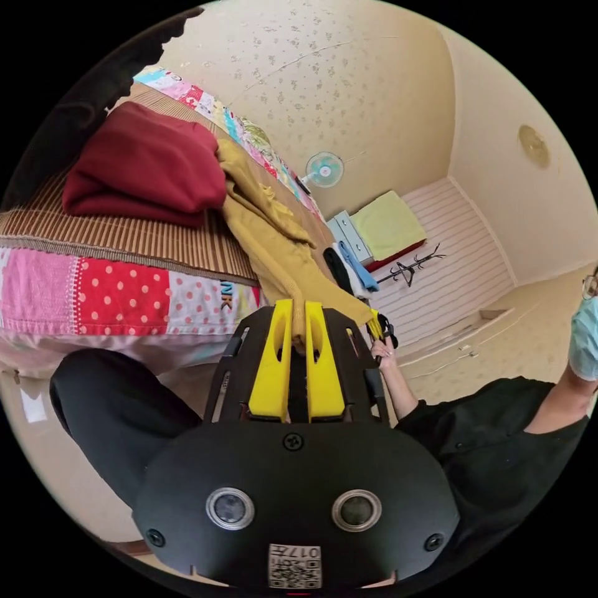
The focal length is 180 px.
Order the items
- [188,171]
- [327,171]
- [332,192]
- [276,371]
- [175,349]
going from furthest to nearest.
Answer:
1. [332,192]
2. [327,171]
3. [175,349]
4. [188,171]
5. [276,371]

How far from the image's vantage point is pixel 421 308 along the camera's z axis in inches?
89.37

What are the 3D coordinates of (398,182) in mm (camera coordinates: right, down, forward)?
(1503, -1868, 2075)

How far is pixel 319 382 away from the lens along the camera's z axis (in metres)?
0.072

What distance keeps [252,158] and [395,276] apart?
235.5 cm

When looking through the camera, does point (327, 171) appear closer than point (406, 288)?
Yes

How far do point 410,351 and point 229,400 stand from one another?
2.836 meters

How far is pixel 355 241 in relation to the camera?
235.0 centimetres

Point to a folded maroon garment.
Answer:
(143, 165)

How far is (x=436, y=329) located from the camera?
2153 mm

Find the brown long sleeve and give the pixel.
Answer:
(274, 249)

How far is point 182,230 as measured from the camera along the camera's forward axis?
21.4 cm

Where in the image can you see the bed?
(118, 289)

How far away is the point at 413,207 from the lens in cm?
228.3

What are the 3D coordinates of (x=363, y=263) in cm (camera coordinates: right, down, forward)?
(88.5, -57.4, 235.2)

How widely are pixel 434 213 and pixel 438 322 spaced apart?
1.757 metres

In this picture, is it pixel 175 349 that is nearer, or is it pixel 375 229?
pixel 175 349

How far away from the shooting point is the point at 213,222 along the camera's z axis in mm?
279

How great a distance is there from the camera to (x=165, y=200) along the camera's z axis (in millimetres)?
157

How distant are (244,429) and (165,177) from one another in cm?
26.6
